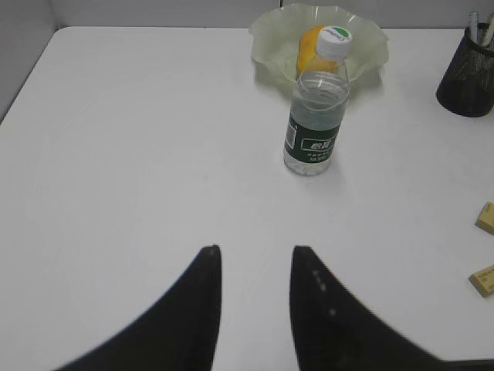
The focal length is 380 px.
- State the position of the bottle relative to the fingertips of the gripper as x, y, z values in inches, with the camera axes being x right, y down, z forward.
= (2.7, -4.2, 10.1)
- Taking the point where the gripper's fingers meet when closed as the origin, give the x, y, z location of the small yellow eraser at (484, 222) in inches along the camera axes, x right, y down, z forward.
= (9.7, 0.7, 11.2)
